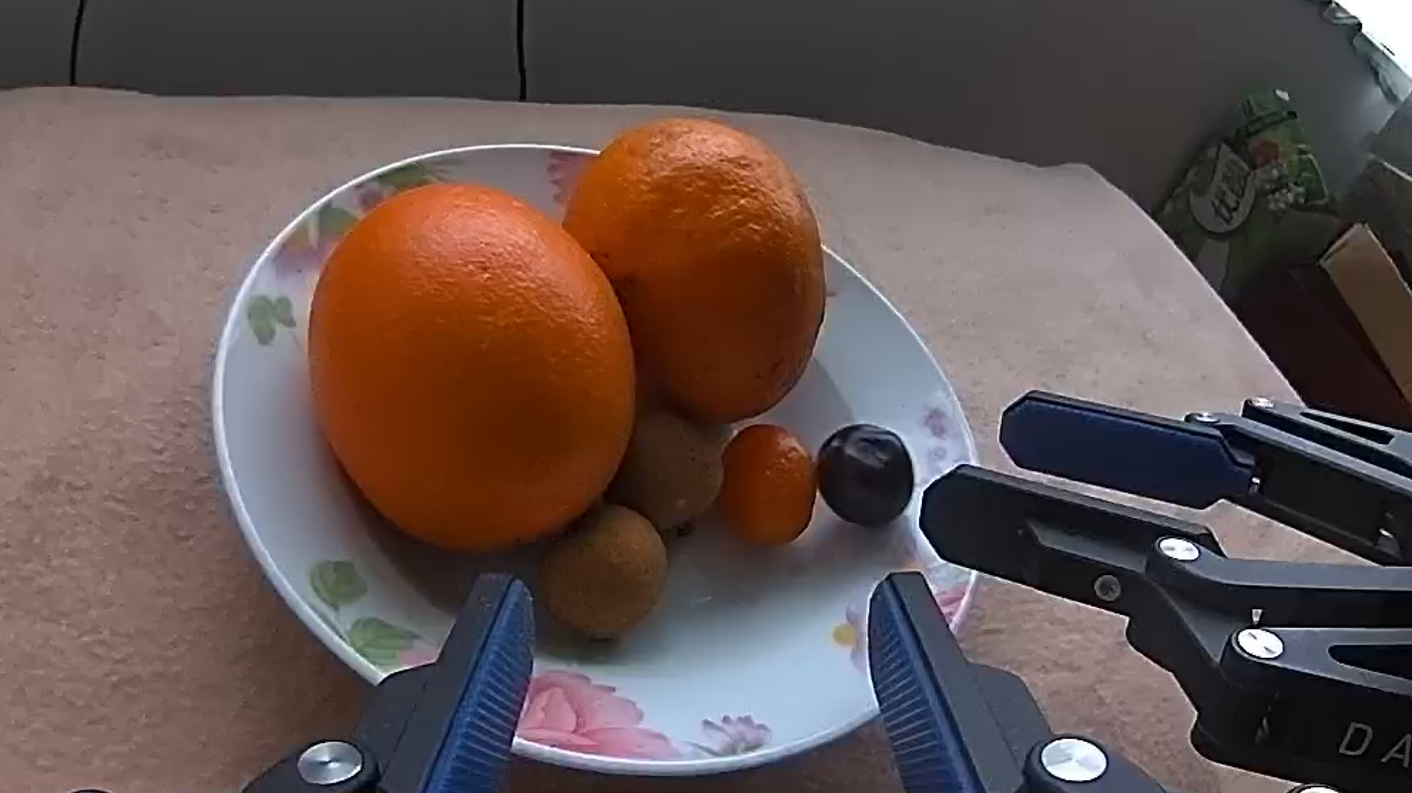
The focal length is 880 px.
> Mirror this picture across its vertical midline: is the plate at (250,406) now right or left of centre?
right
> Would cropping away the left half of the photo leave the part of the plate at (250,406) in it?
no
